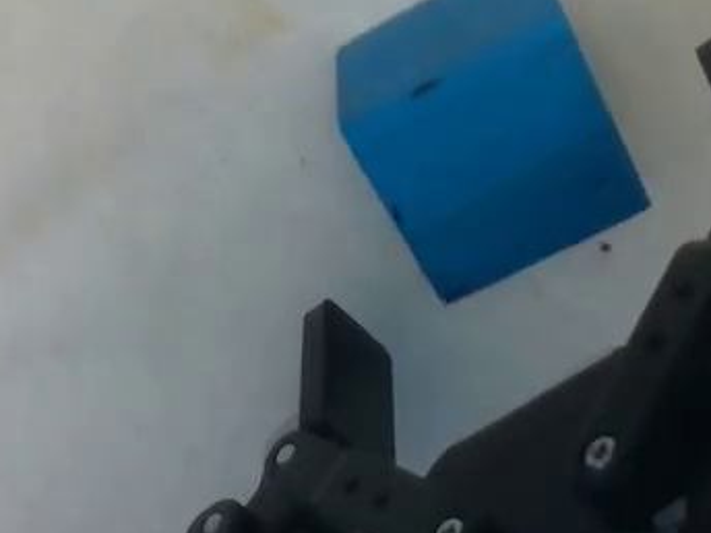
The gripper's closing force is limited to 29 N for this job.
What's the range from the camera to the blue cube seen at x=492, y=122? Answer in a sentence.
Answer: The z-distance from the camera to the blue cube seen at x=492, y=122 is 24.2 cm.
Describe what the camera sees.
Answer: A blue block with a few dark marks rests on a pale, slightly stained surface. The dark jaws of a gripper, with visible screws, reach in from the bottom and right of the view. The block is not held by the gripper.
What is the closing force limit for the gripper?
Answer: The closing force limit is 29 N.
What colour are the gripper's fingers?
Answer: Black or dark grey
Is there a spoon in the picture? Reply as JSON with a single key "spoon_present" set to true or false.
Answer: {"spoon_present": false}
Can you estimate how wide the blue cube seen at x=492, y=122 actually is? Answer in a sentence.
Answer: Edge to edge, the blue cube seen at x=492, y=122 spans 4.7 cm.
